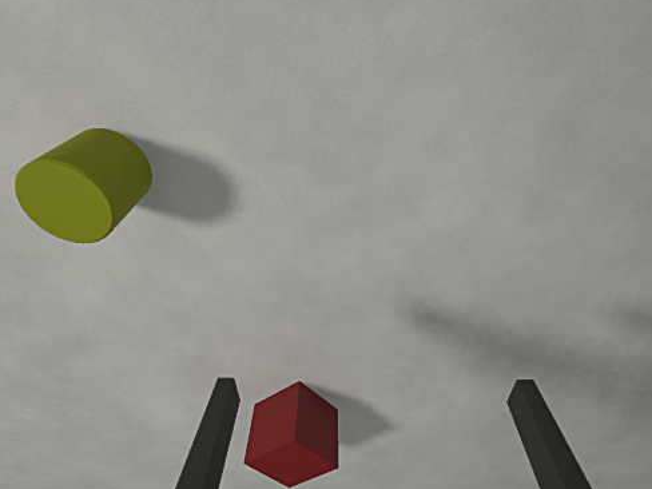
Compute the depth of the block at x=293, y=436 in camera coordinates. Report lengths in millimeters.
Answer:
The depth is 192 mm.
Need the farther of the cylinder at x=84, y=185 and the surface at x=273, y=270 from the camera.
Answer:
The surface at x=273, y=270 is the farther one.
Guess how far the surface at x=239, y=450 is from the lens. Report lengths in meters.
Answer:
It's about 0.263 m away.
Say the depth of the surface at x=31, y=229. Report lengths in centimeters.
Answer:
Its depth is about 16.8 cm.
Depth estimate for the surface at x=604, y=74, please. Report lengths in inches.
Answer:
It's roughly 5.2 in from the lens.
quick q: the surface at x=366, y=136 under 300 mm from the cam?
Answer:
yes
